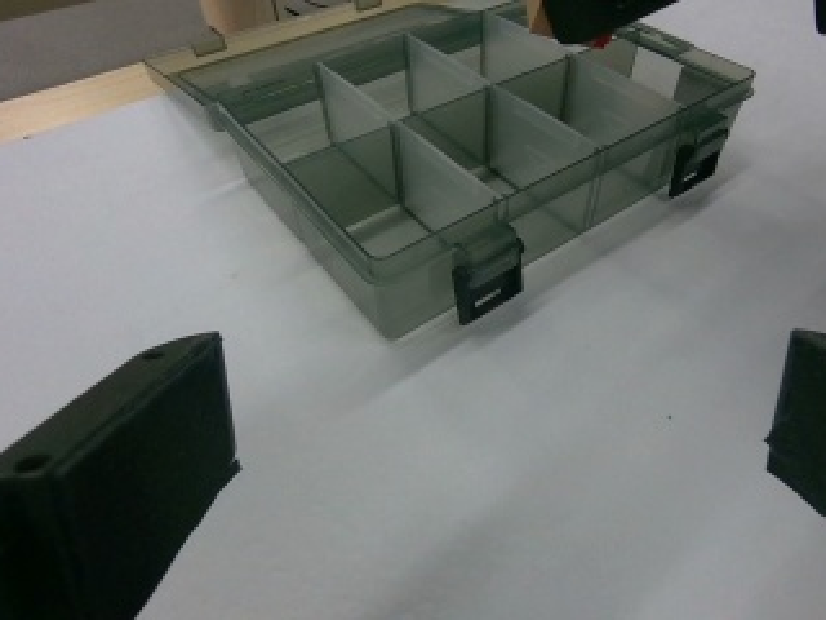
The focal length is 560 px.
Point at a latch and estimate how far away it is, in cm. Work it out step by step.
Position in the image: (489, 282)
Edges: (454, 288), (523, 253)
Size in pixels = √((523 − 454)² + (288 − 253)²) = 77 px
Physical size ≈ 2.7 cm
Depth = focal length × physical size / size in pixels = 560 × 2.7 / 77 = 19.6 cm
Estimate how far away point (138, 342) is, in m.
0.198
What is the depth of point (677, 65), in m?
0.260
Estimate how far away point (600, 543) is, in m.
0.151
